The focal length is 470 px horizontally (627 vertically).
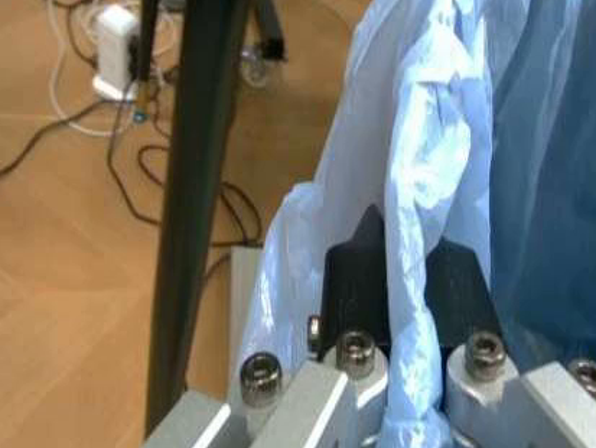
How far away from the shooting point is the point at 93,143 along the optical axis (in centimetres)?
113.1

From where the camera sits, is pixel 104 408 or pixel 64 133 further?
pixel 64 133

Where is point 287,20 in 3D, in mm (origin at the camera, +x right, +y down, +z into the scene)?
(-29, -525, 1631)

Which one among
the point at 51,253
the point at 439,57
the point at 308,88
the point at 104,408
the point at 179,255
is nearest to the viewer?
the point at 439,57

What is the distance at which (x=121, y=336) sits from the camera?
88.9cm

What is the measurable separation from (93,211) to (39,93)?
12.71 inches

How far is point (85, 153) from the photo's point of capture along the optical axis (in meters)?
1.107

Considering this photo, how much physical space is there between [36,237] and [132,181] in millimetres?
207

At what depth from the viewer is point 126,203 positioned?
105.6cm

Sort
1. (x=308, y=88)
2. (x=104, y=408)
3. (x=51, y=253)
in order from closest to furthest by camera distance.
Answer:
(x=104, y=408) → (x=51, y=253) → (x=308, y=88)

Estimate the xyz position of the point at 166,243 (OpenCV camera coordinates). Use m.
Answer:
(-0.114, 0.013, 0.431)

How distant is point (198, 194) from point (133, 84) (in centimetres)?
88.9

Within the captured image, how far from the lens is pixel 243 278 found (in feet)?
3.126

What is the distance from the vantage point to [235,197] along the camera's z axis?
3.723ft

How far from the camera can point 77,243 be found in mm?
976

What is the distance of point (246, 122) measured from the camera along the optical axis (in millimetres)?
1292

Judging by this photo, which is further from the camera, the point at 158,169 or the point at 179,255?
the point at 158,169

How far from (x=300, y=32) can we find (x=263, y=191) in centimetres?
63.4

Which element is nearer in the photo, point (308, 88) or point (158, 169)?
point (158, 169)

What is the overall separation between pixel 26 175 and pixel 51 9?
0.502 metres

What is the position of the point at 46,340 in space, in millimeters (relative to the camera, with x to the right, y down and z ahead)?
(-429, 151, 857)

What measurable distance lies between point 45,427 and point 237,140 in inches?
25.73

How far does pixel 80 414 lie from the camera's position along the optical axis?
80.0cm
